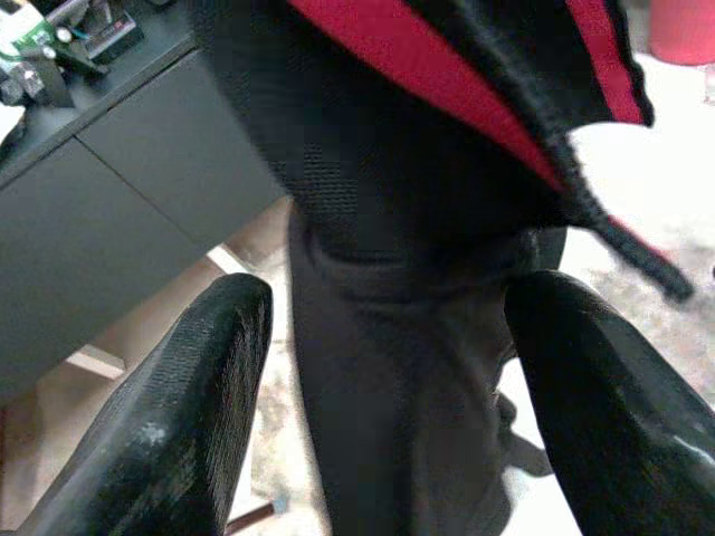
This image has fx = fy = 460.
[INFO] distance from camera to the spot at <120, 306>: 0.871 meters.
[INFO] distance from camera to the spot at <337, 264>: 0.096 meters.
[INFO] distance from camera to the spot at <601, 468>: 0.064 meters.
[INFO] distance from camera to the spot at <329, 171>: 0.085 meters.
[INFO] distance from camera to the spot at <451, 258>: 0.093 meters.
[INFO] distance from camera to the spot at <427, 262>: 0.092 meters.
